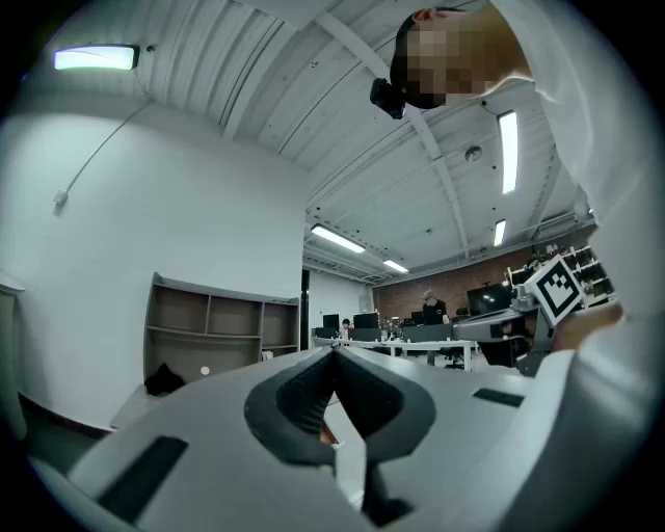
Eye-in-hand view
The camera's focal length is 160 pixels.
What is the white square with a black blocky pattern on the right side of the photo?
It is a printed fiducial marker, like the ones used for camera tracking.
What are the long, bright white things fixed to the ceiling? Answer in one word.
Lights
Between point (271, 297) and the desk at (218, 328), what's the distance, in m?
0.42
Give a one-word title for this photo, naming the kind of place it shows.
Office
Depth to point (398, 300), please. Answer in m.
5.60
